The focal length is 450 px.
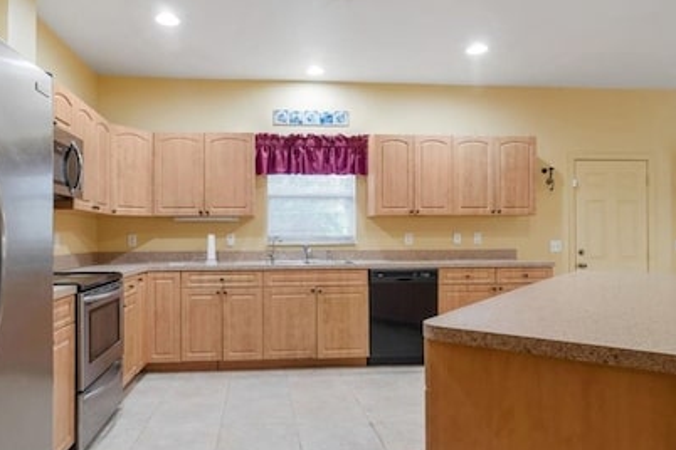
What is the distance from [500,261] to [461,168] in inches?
39.5

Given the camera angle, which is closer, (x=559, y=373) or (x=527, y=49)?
(x=559, y=373)

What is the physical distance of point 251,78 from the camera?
4.59 m

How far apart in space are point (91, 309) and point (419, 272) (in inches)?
108

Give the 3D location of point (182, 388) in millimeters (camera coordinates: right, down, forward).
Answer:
(-1243, 1305, 3518)

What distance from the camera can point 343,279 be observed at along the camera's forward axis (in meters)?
4.13

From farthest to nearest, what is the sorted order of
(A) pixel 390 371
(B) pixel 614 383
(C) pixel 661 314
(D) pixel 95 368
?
(A) pixel 390 371 > (D) pixel 95 368 > (C) pixel 661 314 > (B) pixel 614 383

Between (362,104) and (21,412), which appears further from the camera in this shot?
(362,104)

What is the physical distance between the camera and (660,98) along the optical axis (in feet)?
17.0

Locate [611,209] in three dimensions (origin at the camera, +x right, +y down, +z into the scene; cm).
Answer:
(293, -17, 509)

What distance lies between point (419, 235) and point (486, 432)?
12.5 ft

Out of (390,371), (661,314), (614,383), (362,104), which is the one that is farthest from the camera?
(362,104)

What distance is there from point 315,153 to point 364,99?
0.82 metres

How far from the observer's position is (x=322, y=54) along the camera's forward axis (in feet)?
13.2

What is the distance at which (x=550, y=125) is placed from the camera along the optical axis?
199 inches

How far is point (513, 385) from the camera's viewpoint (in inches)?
42.9

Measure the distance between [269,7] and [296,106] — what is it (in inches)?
60.8

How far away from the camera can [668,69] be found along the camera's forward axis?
4600mm

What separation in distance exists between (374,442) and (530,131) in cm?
377

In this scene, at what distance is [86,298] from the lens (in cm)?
244

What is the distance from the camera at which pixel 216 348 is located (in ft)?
12.9

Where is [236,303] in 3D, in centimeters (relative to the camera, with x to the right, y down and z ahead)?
(-91, 70, 397)
